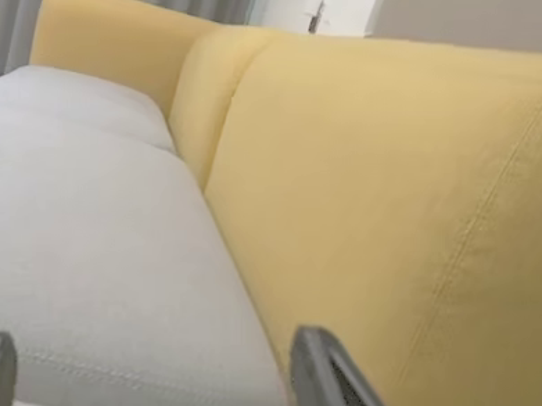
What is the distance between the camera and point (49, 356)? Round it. 21 inches
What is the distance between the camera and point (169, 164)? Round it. 55 inches
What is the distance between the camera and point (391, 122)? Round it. 28 inches
